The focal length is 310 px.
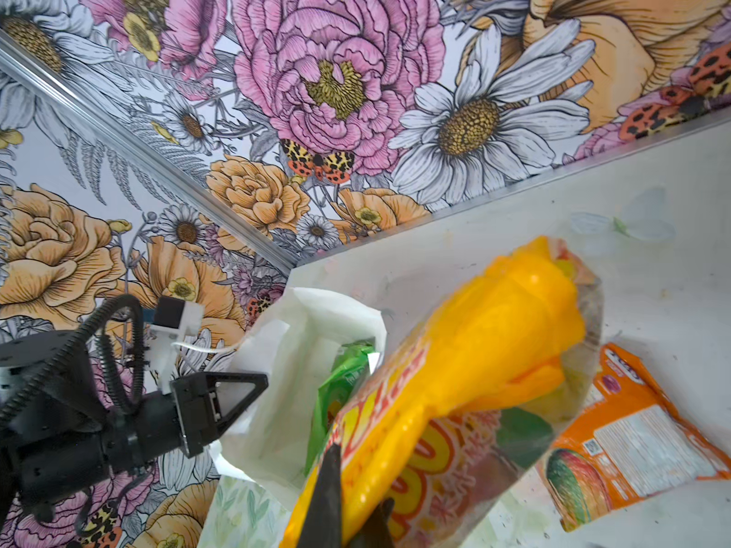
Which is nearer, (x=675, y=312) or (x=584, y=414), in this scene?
(x=584, y=414)

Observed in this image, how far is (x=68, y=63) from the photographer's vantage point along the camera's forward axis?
0.57m

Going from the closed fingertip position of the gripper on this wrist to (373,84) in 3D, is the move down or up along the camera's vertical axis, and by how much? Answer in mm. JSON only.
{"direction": "up", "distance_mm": 336}

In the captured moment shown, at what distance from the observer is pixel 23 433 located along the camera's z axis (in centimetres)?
19.4

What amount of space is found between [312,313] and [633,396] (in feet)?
1.15

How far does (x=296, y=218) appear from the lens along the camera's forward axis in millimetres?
826

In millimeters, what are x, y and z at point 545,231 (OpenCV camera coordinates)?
(275, -59, 500)

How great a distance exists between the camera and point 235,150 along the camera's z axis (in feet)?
2.20

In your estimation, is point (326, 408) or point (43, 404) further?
point (326, 408)

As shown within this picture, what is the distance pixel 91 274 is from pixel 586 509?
34.24 inches

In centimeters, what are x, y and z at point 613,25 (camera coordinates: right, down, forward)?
(29.2, -27.5, 40.5)

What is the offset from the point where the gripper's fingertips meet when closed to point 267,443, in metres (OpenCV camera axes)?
(-0.113, 0.141, 0.271)

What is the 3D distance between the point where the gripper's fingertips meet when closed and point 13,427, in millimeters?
262

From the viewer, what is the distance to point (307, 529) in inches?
2.33

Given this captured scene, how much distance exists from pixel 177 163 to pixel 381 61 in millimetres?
558

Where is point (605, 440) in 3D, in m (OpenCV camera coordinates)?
(0.235, 0.154, 0.314)

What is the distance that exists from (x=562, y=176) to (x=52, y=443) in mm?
704

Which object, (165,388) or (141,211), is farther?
(141,211)

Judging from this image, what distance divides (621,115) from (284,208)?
66.5 centimetres

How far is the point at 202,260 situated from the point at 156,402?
0.59 metres

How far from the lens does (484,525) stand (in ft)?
1.17

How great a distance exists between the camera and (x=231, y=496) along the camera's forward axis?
0.63 metres

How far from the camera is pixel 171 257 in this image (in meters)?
0.73

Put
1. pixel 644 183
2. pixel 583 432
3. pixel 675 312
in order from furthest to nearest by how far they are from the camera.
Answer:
pixel 644 183 → pixel 675 312 → pixel 583 432

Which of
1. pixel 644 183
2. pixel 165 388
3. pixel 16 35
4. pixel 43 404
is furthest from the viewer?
pixel 16 35

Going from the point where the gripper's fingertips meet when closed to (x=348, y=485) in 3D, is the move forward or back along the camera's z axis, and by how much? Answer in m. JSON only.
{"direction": "back", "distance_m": 0.020}

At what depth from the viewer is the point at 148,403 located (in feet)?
0.88
